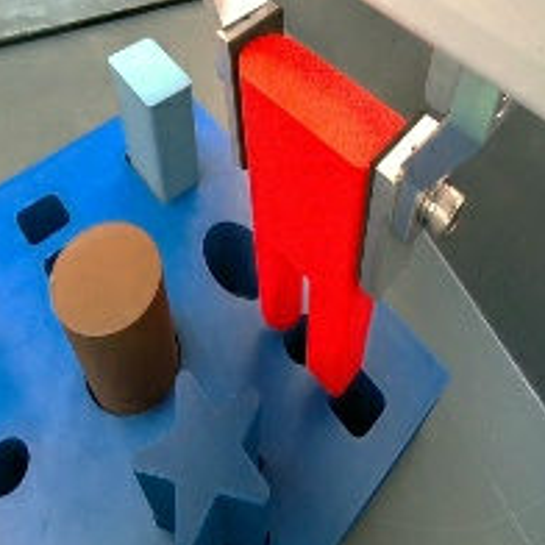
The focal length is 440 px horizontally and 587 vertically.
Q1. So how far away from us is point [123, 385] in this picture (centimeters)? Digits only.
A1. 17.5

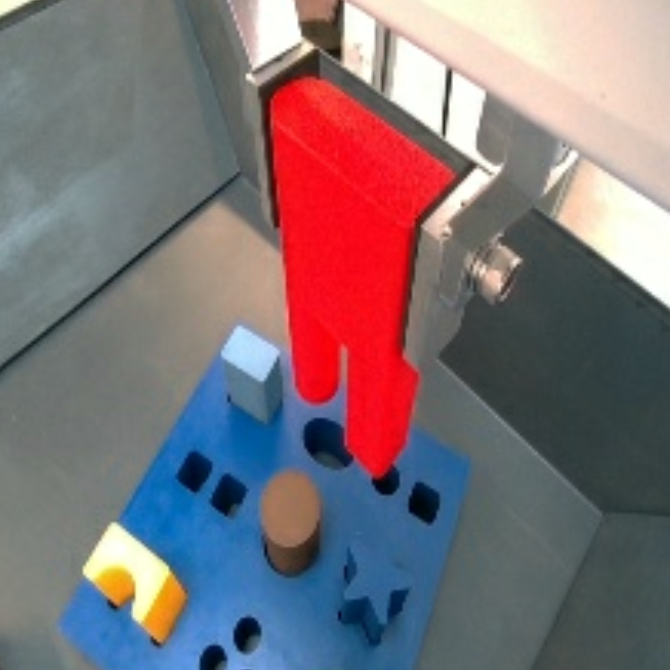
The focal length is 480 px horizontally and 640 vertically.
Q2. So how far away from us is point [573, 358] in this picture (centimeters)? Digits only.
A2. 39.8

